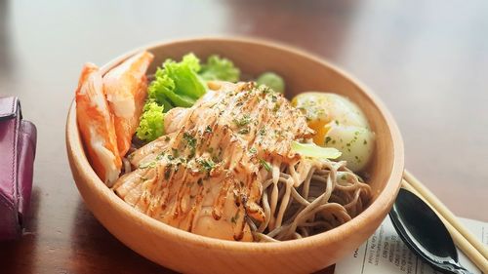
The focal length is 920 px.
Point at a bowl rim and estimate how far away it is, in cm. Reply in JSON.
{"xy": [233, 244], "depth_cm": 45.2}
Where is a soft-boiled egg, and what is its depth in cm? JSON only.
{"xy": [338, 126], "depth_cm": 56.0}
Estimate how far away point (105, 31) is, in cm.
70.9
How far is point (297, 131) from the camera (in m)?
0.53
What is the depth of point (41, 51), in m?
0.67
